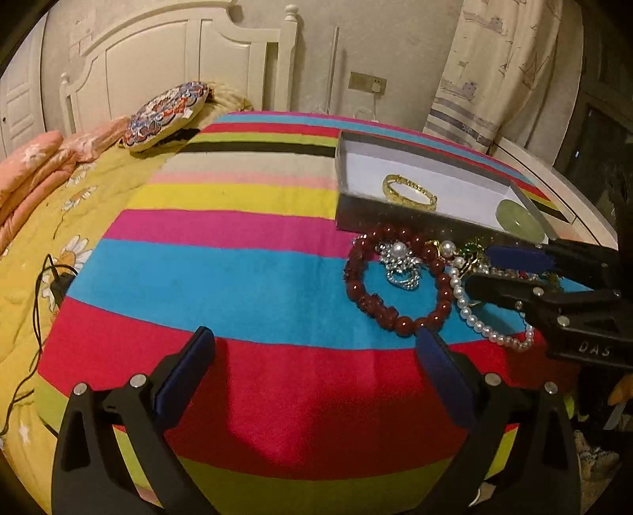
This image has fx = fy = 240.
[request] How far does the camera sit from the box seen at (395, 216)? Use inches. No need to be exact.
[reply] approx. 7 in
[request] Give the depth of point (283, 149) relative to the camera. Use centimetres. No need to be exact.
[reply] approx. 30 cm
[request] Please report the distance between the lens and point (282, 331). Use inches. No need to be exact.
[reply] approx. 5 in
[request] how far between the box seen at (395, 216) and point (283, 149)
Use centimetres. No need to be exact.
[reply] approx. 20 cm
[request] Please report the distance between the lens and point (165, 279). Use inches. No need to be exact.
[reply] approx. 5 in
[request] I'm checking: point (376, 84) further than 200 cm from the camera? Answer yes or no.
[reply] no
